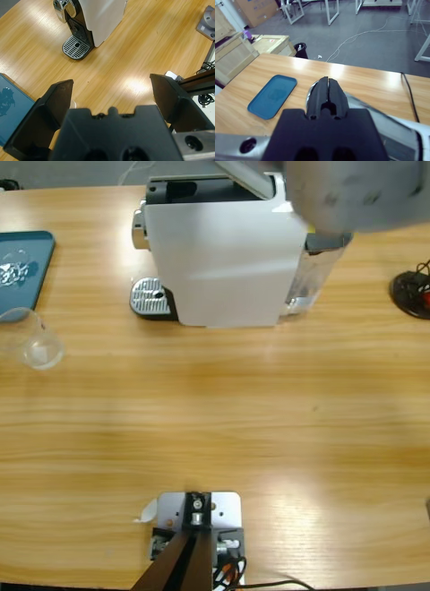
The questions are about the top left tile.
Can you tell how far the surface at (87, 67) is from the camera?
37.2 centimeters
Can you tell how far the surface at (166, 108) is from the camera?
8.7 centimeters
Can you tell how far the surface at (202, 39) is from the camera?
42.2 centimeters
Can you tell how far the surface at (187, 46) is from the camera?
41.1 centimeters
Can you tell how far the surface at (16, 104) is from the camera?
33.0 centimeters
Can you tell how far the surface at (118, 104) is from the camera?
35.2 centimeters
